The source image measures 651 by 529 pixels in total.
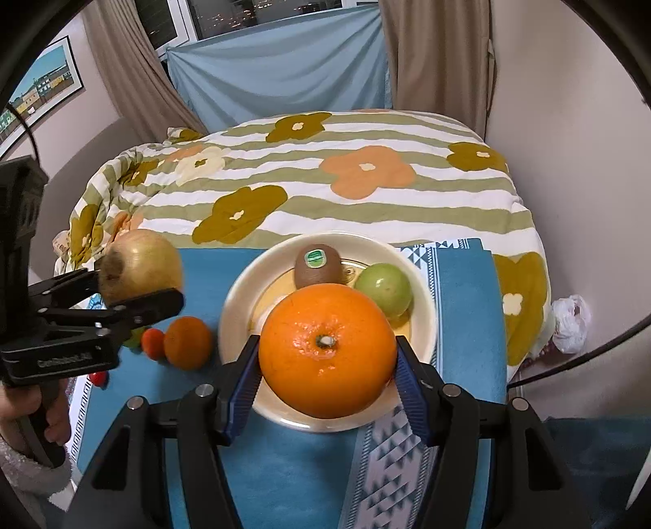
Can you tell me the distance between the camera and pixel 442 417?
0.062 m

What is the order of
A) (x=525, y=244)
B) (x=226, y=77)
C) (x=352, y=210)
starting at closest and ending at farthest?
1. (x=525, y=244)
2. (x=352, y=210)
3. (x=226, y=77)

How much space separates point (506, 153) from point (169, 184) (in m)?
1.482

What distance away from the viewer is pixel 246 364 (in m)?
0.090

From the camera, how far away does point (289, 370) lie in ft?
0.282

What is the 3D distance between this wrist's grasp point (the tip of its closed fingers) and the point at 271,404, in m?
0.100

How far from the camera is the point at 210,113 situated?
4.033 feet

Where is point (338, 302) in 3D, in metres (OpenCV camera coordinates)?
(0.004, 0.010, 0.096)

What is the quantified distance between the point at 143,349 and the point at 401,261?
0.308 meters

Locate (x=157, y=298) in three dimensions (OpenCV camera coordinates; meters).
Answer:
(-0.101, 0.012, 0.124)

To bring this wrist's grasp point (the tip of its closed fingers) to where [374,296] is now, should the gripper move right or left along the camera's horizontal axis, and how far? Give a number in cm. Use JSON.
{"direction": "right", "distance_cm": 3.9}

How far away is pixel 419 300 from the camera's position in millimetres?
219

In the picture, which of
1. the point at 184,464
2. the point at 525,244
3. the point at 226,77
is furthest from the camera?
the point at 226,77

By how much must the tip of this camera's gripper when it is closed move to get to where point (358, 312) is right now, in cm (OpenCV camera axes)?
(1.1, -2.3, -3.5)

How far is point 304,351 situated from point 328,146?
865 mm

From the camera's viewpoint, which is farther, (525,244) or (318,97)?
(318,97)

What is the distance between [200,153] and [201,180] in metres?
0.233

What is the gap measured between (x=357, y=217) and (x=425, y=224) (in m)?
0.169

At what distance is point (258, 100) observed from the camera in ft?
3.849

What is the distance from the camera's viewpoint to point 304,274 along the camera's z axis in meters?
0.238

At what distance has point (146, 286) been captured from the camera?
12.6cm

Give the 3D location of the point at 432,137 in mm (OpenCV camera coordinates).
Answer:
(394, -525, 764)

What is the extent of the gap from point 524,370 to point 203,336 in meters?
0.975

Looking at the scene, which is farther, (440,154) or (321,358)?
(440,154)

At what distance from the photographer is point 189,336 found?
0.213 m

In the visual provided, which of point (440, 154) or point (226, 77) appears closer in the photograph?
point (440, 154)

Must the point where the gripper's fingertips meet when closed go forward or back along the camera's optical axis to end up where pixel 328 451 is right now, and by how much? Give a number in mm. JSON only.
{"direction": "forward", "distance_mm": 49}
